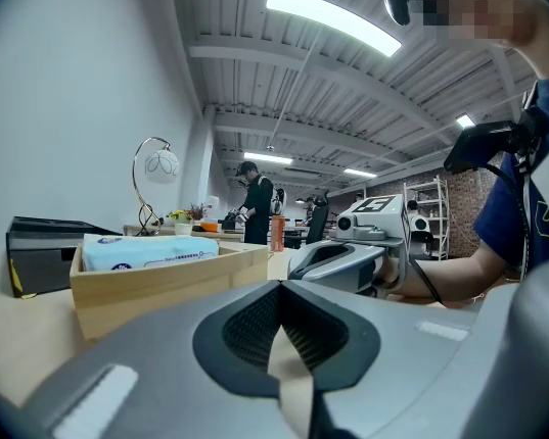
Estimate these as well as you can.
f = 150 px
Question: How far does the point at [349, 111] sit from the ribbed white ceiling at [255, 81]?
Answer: approx. 6.0ft

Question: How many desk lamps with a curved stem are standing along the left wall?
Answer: Just one.

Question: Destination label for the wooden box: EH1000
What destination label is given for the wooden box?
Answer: The destination label for the wooden box is EH1000.

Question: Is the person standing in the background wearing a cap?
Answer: Yes, a dark one.

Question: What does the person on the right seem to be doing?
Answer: Operating a hand-held gripper device at a table.

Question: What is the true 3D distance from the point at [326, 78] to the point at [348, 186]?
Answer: approx. 12.9ft

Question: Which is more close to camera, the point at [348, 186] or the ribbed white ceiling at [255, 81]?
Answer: the ribbed white ceiling at [255, 81]

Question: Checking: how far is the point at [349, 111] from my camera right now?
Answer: approx. 7.9ft

